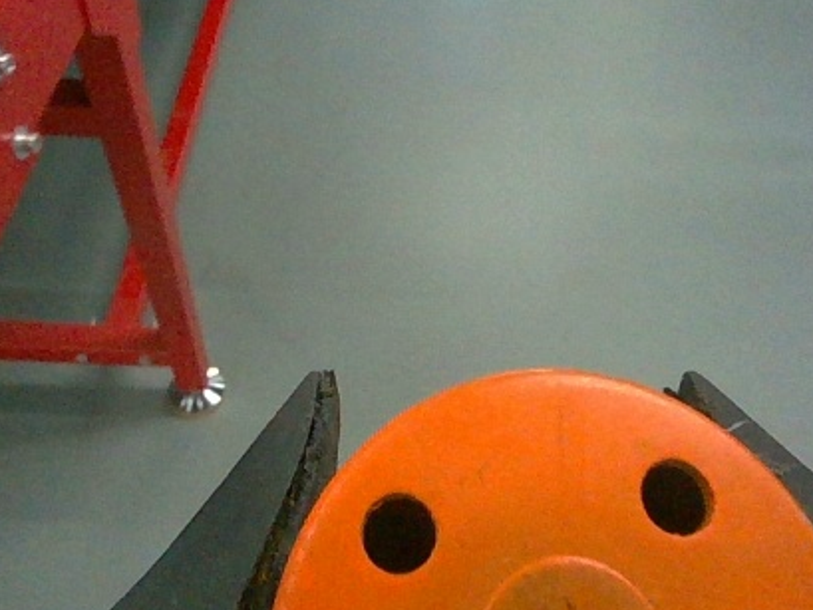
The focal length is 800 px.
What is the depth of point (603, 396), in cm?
6.8
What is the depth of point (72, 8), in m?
0.555
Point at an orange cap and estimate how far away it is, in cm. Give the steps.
Pixel: (569, 545)
Edges: (305, 526), (812, 526)
Apparent span = 812 − 305 = 507 px
Real span ≈ 4.2 cm
Distance = focal length × real span ÷ apparent span = 800 × 4.2 ÷ 507 = 6.6 cm
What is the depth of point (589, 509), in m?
0.064
